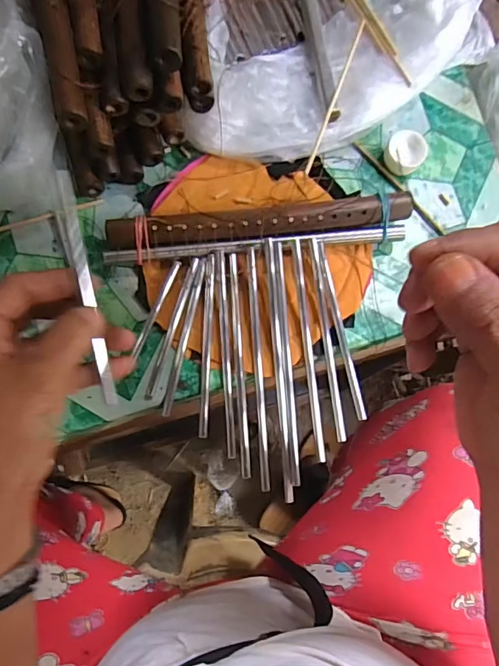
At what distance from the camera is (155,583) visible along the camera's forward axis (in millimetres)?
454

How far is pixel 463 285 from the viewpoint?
0.18 meters

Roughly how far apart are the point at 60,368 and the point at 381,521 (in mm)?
334

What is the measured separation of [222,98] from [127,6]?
0.08 metres

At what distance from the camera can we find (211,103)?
1.263 feet

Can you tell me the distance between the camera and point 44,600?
368mm

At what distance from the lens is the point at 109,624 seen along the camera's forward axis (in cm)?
38.6

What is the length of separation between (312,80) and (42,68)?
20.8cm

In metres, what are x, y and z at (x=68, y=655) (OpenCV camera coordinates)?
(-0.161, 0.285, 0.354)

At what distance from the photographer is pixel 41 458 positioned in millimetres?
225

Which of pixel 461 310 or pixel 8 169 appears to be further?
pixel 8 169

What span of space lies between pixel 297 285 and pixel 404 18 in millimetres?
237

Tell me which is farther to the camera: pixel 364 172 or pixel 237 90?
pixel 364 172

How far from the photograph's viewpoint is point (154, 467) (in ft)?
2.94

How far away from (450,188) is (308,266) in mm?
142

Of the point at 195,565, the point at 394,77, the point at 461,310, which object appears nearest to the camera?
the point at 461,310

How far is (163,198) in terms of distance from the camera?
40.5cm

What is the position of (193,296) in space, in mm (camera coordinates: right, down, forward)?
(-47, -23, 376)

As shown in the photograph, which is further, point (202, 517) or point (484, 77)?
point (202, 517)

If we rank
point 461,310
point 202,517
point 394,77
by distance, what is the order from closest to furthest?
point 461,310 → point 394,77 → point 202,517

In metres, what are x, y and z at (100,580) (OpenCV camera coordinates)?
(-0.150, 0.249, 0.417)

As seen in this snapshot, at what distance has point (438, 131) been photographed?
446 millimetres

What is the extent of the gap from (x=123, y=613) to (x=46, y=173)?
384 mm
